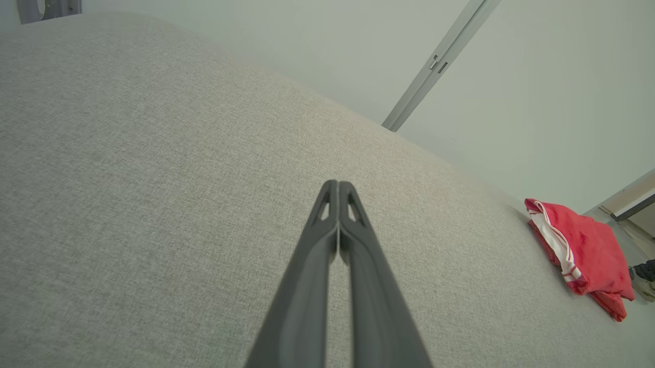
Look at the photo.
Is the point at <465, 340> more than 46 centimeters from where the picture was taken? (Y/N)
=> N.
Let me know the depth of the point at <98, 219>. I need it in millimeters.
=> 158 millimeters.
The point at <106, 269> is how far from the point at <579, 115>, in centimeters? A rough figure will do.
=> 113 centimeters.
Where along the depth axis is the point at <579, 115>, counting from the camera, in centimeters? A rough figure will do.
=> 75 centimeters.
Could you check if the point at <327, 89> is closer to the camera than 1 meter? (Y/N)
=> Y.
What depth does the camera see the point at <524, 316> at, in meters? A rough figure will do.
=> 0.28 meters.
